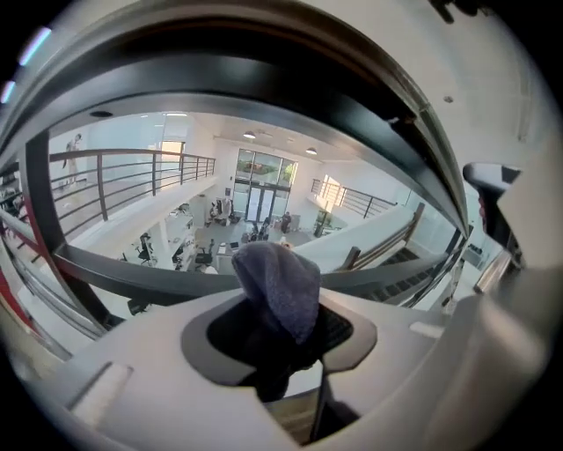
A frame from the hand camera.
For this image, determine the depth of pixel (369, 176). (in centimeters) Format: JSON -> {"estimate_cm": 376.3}
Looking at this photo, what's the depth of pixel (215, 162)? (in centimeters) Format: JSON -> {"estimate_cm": 538.4}
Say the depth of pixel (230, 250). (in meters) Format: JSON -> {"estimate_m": 3.725}
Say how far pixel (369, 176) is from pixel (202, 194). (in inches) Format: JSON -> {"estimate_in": 270.6}
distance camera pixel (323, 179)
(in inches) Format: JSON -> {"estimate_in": 247.8}
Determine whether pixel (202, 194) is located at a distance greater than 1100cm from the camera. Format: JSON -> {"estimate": false}
